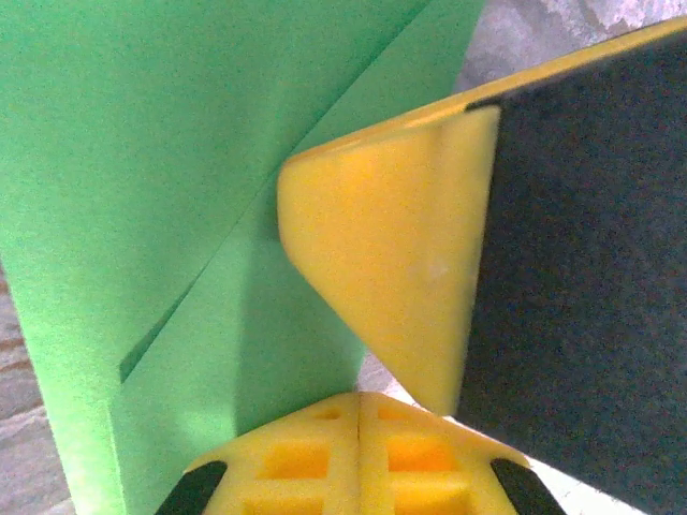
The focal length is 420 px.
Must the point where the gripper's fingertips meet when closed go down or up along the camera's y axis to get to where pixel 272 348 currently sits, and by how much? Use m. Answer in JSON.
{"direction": "up", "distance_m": 0.019}

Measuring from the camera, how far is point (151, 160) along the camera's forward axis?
0.192ft

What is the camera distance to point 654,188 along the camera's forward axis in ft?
0.114

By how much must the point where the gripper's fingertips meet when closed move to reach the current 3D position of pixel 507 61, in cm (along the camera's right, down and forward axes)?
(3.6, -8.2, 0.6)

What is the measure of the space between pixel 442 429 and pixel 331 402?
0.075ft

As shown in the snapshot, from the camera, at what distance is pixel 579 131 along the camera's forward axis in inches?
1.38

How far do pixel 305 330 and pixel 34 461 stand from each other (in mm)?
45

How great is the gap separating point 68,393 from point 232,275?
29 millimetres

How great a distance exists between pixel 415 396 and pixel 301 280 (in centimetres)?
3.4

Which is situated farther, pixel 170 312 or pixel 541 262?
pixel 170 312

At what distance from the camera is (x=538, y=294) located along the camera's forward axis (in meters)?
0.040

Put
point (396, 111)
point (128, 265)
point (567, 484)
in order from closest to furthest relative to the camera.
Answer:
point (128, 265) < point (396, 111) < point (567, 484)

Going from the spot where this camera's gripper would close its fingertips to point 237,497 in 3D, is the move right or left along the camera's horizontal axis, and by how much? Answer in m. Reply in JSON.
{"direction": "left", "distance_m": 0.016}

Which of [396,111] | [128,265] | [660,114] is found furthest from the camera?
[396,111]

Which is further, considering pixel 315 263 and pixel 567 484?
pixel 567 484

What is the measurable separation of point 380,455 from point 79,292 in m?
0.050

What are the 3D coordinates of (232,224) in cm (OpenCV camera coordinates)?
(-1.9, -0.5, 6.8)

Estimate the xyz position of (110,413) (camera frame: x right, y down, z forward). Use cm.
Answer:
(-3.7, 2.4, 6.4)

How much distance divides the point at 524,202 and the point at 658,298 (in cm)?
1.4

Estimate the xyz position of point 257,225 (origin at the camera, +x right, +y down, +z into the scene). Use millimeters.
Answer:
(-15, -5, 70)

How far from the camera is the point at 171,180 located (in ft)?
0.199

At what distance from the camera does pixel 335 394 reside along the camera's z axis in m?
0.088

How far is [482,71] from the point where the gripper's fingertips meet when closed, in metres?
0.083

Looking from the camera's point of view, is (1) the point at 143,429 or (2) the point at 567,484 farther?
(2) the point at 567,484

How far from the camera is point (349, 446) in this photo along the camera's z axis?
0.222 feet

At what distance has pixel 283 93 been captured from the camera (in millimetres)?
68

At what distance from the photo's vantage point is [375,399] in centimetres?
8.6
